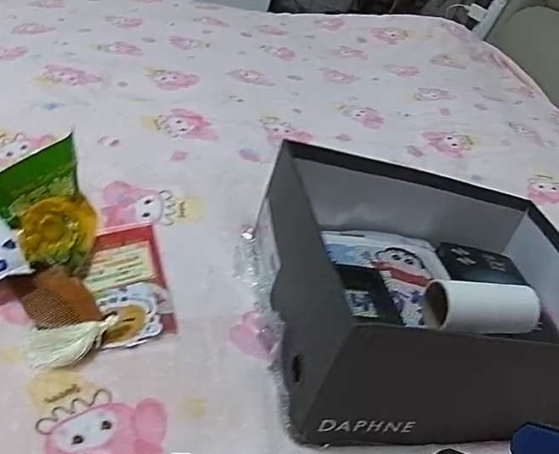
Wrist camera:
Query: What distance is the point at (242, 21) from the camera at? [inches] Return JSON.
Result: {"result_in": 48.2}
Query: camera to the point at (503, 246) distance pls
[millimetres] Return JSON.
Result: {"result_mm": 578}
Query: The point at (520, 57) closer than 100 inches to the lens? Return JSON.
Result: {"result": true}
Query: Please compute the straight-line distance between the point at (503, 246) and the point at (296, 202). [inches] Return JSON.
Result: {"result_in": 12.0}
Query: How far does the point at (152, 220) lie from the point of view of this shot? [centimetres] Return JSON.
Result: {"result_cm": 47.8}
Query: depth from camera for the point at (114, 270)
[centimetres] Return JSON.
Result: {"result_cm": 41.1}
